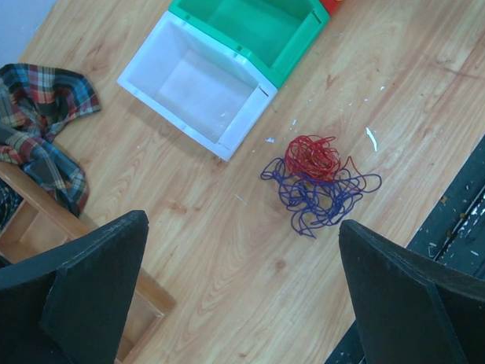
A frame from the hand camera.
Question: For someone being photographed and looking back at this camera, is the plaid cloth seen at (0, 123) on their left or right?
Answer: Right

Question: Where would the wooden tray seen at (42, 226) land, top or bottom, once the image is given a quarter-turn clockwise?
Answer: Top

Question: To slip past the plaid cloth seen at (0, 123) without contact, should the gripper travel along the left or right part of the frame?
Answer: Right

